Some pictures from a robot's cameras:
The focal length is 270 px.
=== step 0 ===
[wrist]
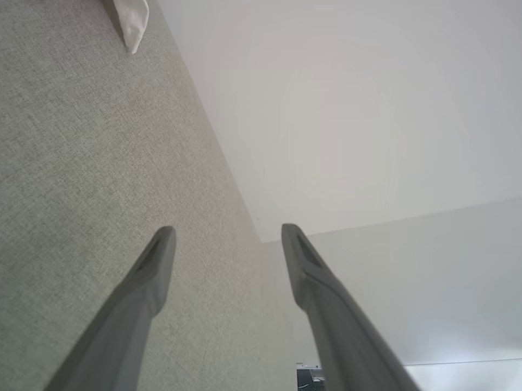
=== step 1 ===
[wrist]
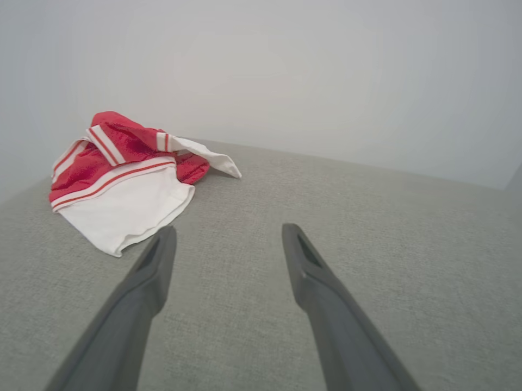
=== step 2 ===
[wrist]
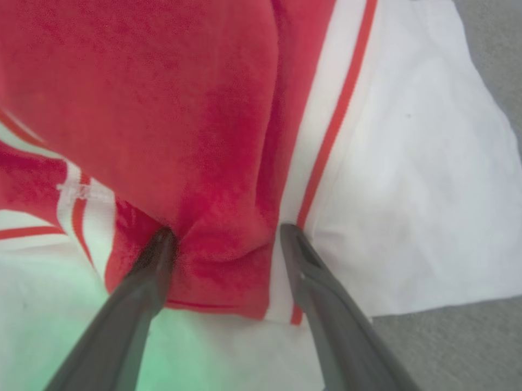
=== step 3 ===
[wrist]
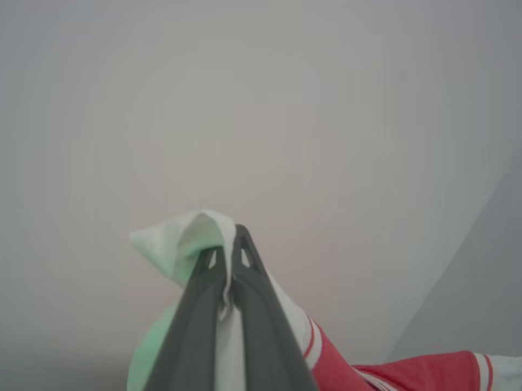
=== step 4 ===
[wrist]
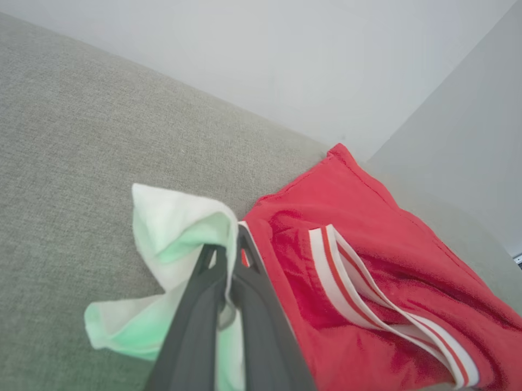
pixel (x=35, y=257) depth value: 119 mm.
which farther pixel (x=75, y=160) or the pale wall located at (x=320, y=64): The pale wall located at (x=320, y=64).
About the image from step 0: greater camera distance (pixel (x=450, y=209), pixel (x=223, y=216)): Pixel (x=450, y=209).
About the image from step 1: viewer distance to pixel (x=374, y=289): 259 mm.
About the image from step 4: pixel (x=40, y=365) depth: 99 mm.
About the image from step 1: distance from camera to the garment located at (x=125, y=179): 322 mm.
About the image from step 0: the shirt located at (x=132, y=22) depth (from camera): 201 mm.
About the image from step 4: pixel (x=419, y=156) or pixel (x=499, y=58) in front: Pixel (x=499, y=58).
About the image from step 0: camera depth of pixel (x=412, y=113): 600 mm.
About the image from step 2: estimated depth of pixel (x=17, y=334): 94 mm.
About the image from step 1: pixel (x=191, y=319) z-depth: 220 mm.
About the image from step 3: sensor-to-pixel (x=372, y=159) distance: 369 mm.
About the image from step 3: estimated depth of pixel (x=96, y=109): 264 mm.
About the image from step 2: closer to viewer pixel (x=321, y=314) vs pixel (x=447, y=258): Pixel (x=321, y=314).
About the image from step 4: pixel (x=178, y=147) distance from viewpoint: 220 mm.
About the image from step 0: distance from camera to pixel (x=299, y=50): 524 mm.
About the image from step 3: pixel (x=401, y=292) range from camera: 442 mm.
